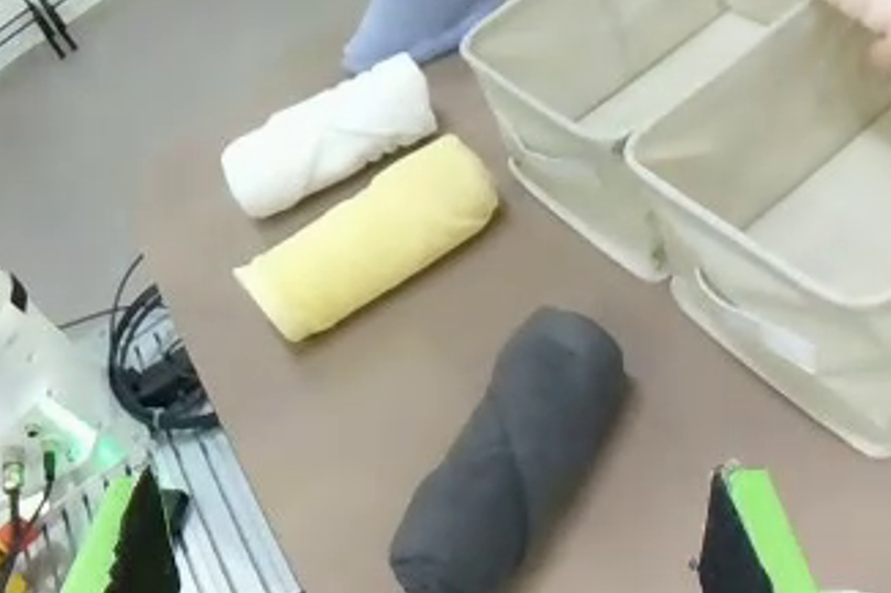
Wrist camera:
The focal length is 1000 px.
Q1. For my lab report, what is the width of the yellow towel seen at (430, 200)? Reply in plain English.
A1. I'd say 80 mm.

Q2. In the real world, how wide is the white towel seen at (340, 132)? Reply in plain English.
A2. About 82 mm, judging by the image.

